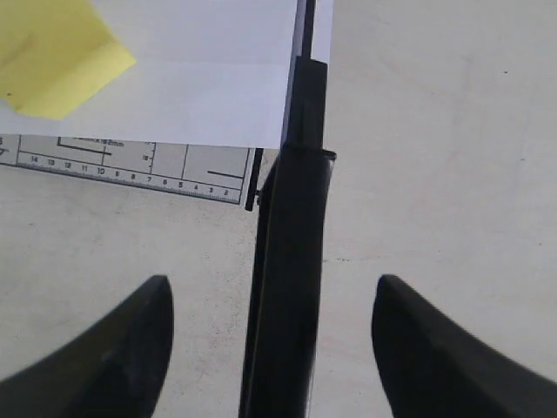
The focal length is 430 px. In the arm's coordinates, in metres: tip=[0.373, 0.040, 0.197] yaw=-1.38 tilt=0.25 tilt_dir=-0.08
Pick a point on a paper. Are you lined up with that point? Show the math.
Paper: at (61, 54)
Where the gripper would land: (275, 303)
Offset right in the image ≈ -0.097 m
Offset up in the image ≈ 0.085 m
Image right, in the arm's axes = (cos(yaw), sin(yaw)) = (cos(-1.38), sin(-1.38)) = (0.190, -0.982)
Image up, in the arm's axes = (-sin(yaw), cos(yaw)) = (0.982, 0.190)
Move = offset right * image right + offset up * image up = -0.097 * (0.190, -0.982) + 0.085 * (0.982, 0.190) = (0.065, 0.111) m
Target = tip + move = (0.373, 0.040) + (0.065, 0.111) = (0.438, 0.151) m
Distance to move = sqrt(0.065^2 + 0.111^2) = 0.129 m
Lined up (within 0.02 m)? 0.129 >= 0.02, so no
